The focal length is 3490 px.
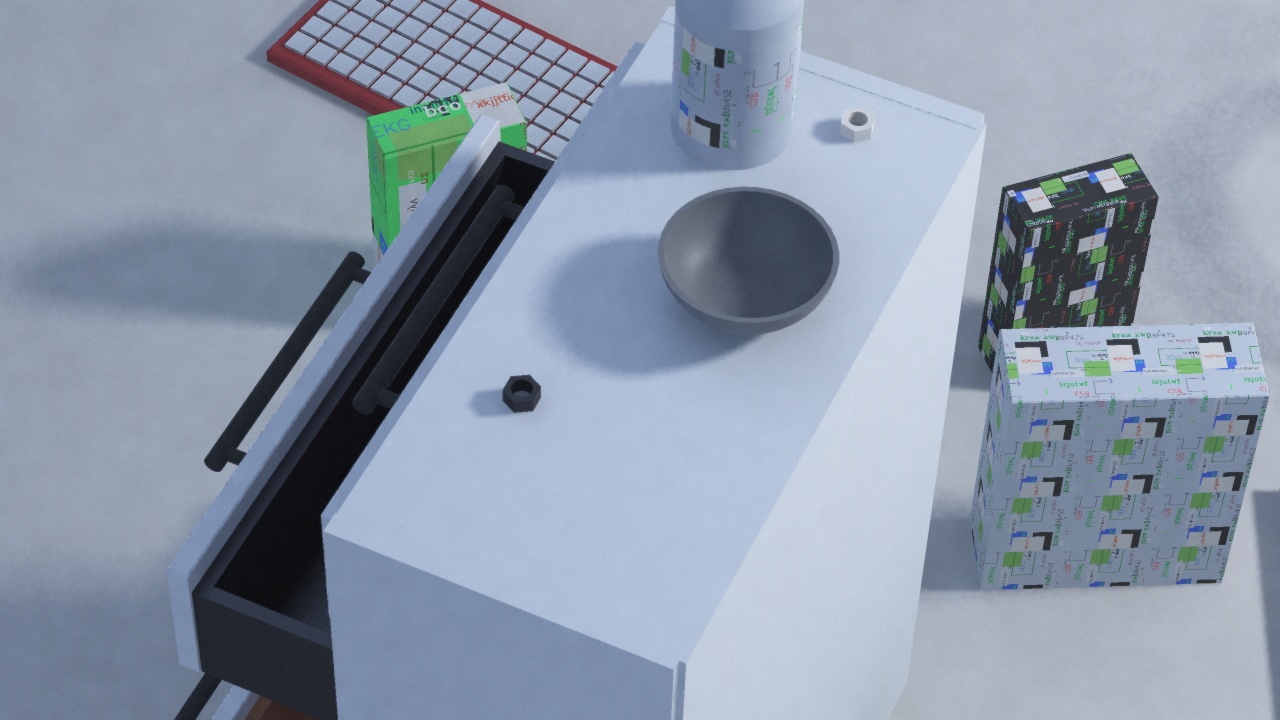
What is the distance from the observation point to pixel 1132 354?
210.5 cm

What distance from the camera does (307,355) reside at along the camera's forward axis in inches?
92.03

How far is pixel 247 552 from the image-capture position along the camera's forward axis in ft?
5.838

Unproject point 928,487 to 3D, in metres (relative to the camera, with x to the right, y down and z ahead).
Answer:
(0.166, 0.073, 2.006)

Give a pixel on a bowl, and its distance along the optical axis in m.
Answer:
(748, 259), 1.723 m

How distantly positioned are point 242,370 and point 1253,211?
71.2 cm

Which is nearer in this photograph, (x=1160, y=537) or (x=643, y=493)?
(x=643, y=493)

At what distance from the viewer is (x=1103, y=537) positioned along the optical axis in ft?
7.179

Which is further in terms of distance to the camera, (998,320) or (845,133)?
(998,320)

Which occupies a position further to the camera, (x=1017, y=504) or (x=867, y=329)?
(x=1017, y=504)

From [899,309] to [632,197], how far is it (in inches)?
5.72

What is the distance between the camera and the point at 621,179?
5.778ft

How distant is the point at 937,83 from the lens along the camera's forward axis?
2.514 metres

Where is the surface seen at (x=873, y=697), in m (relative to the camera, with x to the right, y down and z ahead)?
(0.139, 0.201, 2.081)

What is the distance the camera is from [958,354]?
2351 mm

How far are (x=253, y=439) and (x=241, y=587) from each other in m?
0.508

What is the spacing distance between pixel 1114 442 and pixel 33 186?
0.795 meters

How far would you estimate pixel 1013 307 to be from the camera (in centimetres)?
226.8
